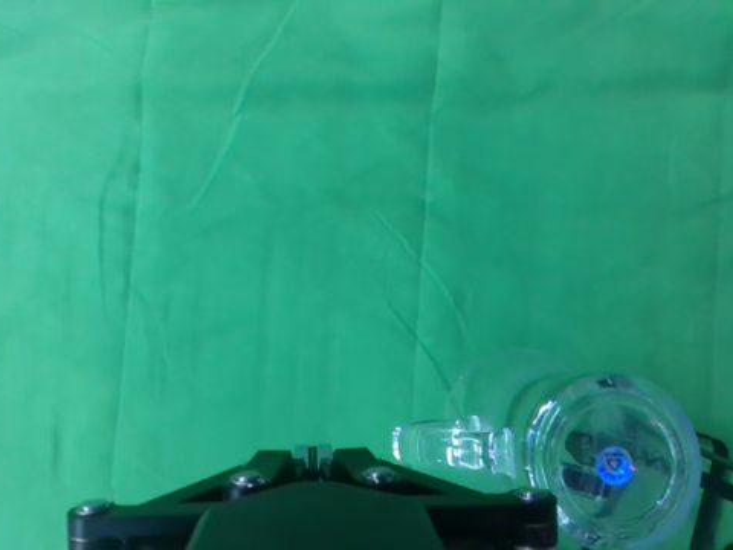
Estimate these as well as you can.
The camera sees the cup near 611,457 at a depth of 295 millimetres.
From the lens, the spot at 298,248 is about 428 millimetres away.
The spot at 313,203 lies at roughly 428 millimetres from the camera.
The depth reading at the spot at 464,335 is 433 millimetres.
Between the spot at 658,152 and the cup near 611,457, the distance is 226 millimetres.
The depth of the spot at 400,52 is 432 millimetres.
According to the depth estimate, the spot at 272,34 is 428 millimetres from the camera.
